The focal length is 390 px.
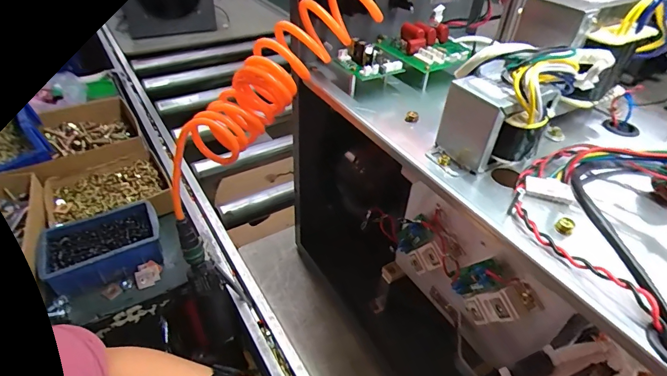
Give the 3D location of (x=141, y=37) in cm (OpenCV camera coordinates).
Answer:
(-53.3, -41.8, 109.2)

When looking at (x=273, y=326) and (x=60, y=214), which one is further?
(x=60, y=214)

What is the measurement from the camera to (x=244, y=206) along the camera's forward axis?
720mm

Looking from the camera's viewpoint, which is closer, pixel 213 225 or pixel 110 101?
pixel 213 225

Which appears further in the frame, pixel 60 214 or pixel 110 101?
pixel 110 101

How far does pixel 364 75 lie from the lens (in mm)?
372

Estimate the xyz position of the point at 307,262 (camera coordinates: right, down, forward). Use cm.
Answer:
(-3.9, 11.3, 59.4)

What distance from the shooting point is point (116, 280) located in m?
0.517

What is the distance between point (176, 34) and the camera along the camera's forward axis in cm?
108.9

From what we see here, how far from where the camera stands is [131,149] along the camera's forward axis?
661mm

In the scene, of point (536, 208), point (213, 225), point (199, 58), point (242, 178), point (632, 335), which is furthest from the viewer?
point (199, 58)

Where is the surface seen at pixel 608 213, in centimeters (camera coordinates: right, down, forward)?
(21.1, 2.0, 30.1)

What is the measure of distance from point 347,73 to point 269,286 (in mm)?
326

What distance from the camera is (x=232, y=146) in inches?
16.97

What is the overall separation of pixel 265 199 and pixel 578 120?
1.687 ft

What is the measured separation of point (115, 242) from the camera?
1.743 ft

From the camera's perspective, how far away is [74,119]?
71.7cm

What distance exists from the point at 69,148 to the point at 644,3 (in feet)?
2.554

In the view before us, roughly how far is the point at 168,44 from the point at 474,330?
3.508 feet

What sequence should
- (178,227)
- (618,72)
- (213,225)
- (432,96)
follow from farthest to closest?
(213,225), (178,227), (432,96), (618,72)

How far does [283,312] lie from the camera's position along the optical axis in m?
0.534

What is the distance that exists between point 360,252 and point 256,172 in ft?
1.532

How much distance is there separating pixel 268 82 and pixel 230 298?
0.302m
